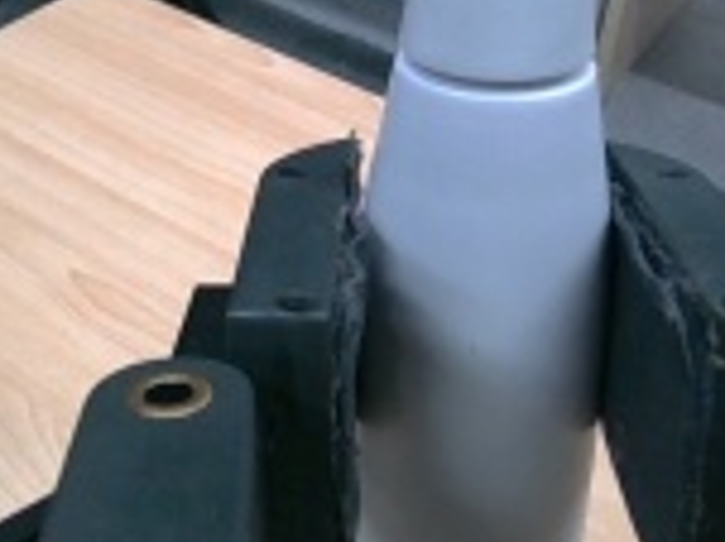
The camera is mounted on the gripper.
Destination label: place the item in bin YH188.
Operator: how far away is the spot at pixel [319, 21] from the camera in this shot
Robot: 1683 millimetres
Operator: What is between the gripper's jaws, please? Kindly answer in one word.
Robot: Bottle
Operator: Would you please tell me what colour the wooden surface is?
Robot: The wooden surface is light brown.
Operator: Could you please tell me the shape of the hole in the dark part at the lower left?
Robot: The hole is round.
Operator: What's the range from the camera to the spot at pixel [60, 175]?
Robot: 465 millimetres
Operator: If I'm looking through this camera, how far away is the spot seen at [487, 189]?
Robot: 85 millimetres
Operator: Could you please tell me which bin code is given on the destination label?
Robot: Bin YH188
